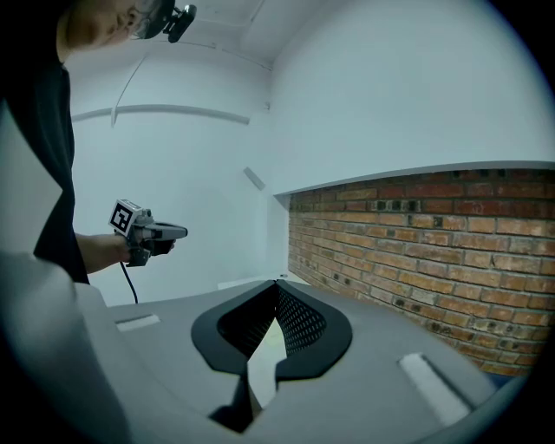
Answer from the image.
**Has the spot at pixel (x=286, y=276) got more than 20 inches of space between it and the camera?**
yes

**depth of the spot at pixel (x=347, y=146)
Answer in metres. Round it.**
Approximately 0.47 metres.

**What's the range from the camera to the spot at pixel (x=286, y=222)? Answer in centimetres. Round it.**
Approximately 114 centimetres.

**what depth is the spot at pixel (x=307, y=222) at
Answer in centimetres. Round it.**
About 93 centimetres.

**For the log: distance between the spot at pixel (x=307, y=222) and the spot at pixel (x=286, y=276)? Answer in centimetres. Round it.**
approx 48 centimetres

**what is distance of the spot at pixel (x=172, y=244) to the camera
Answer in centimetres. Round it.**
It's 29 centimetres away.

